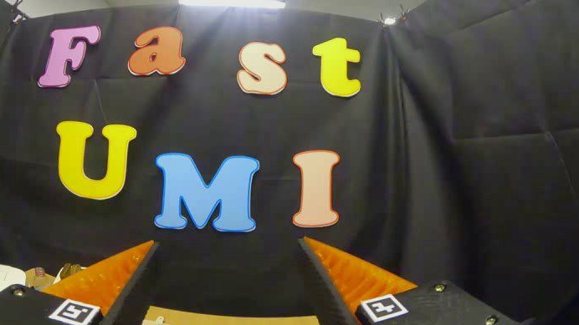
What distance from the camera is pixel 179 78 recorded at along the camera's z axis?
86.1 centimetres

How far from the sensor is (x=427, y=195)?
2.653 ft

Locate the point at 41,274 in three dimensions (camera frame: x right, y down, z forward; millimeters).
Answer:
(-641, 400, 444)

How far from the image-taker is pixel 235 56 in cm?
92.6

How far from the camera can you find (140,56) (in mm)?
809

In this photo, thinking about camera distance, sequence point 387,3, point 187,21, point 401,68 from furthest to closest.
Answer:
point 387,3, point 401,68, point 187,21

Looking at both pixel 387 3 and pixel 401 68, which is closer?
pixel 401 68

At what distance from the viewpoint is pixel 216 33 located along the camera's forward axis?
35.87 inches

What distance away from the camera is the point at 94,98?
760 mm

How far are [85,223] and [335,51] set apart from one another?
125.1cm

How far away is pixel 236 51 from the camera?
928 mm

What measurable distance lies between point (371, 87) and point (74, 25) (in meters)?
1.321

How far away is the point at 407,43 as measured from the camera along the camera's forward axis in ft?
3.129

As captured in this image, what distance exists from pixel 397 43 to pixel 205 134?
931mm

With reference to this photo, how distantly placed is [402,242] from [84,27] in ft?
5.134

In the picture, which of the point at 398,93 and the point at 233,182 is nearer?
the point at 233,182

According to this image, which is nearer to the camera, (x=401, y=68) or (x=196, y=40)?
(x=196, y=40)

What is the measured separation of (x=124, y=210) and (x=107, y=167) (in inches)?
7.27

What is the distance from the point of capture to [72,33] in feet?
2.358

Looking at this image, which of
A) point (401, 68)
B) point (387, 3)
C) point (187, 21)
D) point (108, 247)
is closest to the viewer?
point (108, 247)

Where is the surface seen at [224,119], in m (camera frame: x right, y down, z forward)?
(-0.221, -0.169, 0.898)

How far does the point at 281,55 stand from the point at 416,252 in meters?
0.947

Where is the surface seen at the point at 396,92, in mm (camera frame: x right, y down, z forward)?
(455, -306, 1022)
